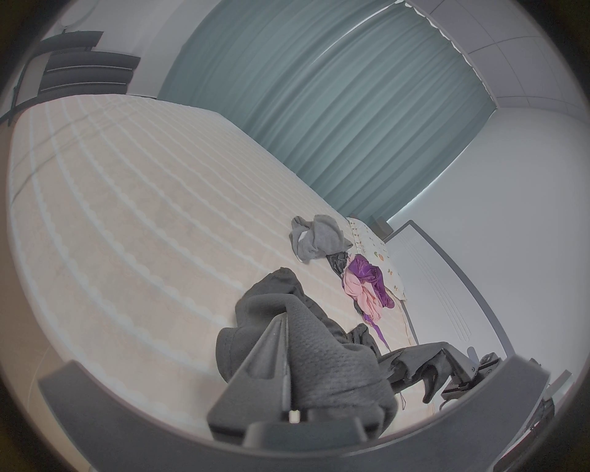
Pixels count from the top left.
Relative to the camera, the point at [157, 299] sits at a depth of 17 cm.
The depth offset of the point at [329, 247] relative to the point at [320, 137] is -80 cm.
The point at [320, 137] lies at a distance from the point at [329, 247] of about 127 cm.
